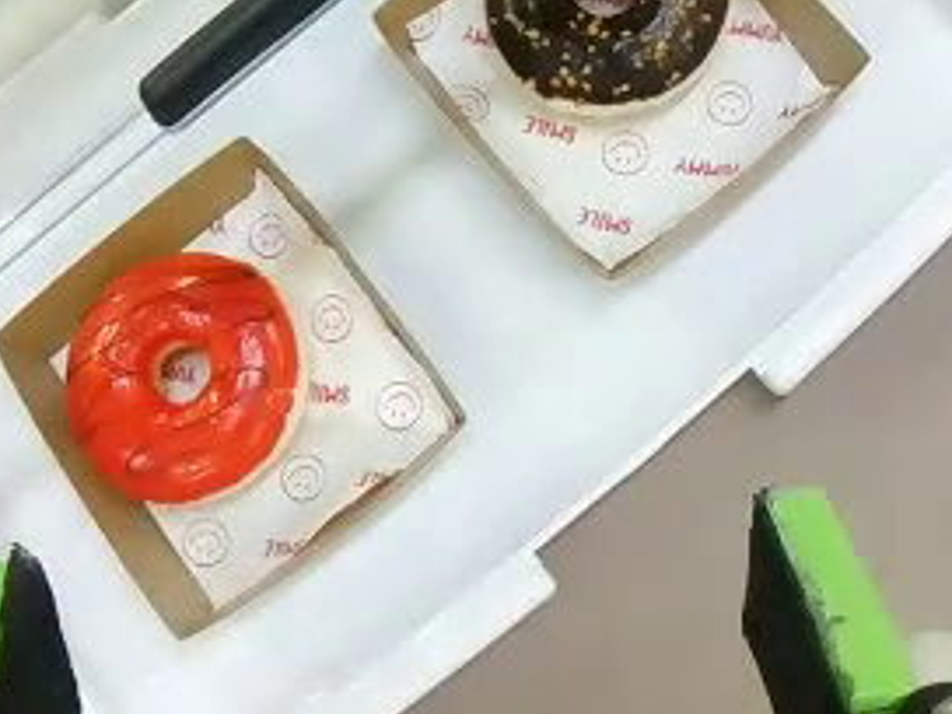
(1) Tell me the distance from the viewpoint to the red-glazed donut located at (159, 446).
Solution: About 45.1 centimetres from the camera.
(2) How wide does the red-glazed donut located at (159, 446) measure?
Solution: About 8.6 centimetres, judging by the image.
